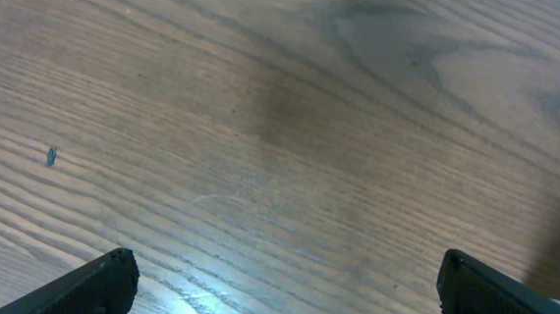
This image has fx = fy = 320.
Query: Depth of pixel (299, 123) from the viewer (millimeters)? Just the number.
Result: 249
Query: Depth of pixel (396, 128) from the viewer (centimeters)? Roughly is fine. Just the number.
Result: 25
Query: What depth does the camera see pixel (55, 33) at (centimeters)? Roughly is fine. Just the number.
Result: 25
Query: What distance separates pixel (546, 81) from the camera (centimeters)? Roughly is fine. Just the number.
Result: 25
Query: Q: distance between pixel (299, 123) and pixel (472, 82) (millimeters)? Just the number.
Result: 144
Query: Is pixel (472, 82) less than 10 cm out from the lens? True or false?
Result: False
